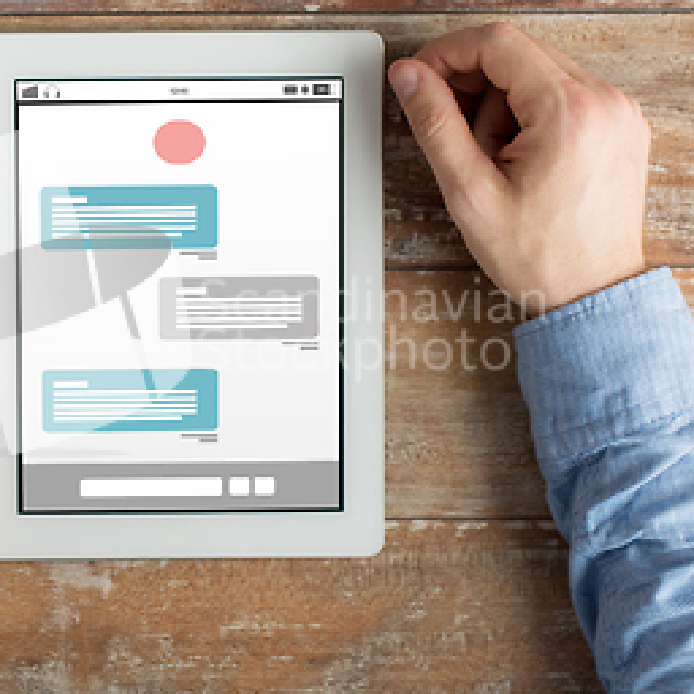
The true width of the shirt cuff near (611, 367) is 0.08 m.
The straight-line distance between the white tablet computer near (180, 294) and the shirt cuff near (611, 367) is 0.20 m.
